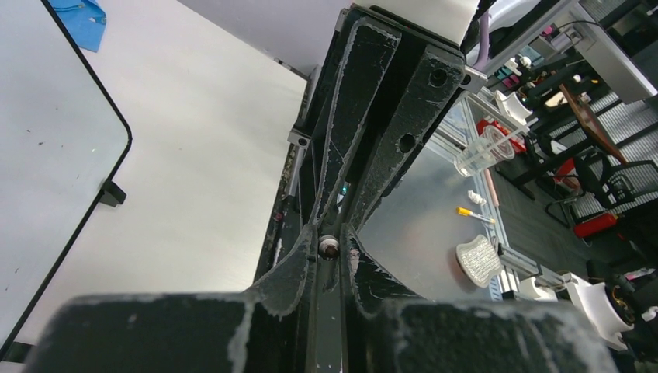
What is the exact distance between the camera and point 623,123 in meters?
3.627

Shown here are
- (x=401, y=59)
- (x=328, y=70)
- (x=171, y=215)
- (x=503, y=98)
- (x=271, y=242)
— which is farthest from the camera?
(x=503, y=98)

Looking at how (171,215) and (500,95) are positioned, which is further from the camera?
(500,95)

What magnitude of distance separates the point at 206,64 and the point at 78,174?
0.317m

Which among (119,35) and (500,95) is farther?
(500,95)

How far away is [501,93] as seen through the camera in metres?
1.333

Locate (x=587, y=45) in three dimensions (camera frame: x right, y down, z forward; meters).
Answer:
(0.632, -0.355, 0.827)

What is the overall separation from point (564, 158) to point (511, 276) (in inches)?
116.96

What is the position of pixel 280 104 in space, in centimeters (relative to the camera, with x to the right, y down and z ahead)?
(-9.9, -15.3, 61.5)

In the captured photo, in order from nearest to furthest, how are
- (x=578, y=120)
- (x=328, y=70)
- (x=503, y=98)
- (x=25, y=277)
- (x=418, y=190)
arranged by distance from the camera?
(x=328, y=70) → (x=25, y=277) → (x=418, y=190) → (x=503, y=98) → (x=578, y=120)

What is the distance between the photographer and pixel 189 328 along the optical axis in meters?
0.032

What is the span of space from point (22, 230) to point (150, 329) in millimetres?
317

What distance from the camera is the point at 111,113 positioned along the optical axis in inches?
13.59

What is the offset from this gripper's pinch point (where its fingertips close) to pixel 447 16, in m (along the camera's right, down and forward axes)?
(0.055, -0.099, 0.008)

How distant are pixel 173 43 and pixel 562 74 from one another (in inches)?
49.00

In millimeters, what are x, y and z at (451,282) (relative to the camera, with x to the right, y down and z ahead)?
(218, 177, 624)

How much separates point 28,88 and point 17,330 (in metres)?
0.187

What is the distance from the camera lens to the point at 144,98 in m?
0.456

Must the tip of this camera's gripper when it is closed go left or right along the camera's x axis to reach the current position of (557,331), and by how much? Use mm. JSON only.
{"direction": "right", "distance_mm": 23}

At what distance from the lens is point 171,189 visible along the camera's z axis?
41.2cm

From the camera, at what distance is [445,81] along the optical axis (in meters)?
0.151

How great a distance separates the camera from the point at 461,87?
17.0cm

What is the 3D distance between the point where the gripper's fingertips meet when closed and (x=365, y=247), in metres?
0.410

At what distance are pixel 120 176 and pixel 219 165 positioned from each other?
122 mm

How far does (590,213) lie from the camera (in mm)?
3393

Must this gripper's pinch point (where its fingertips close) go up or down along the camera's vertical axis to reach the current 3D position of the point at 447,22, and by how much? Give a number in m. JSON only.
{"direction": "up", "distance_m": 0.097}

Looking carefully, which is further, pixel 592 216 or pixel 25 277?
pixel 592 216
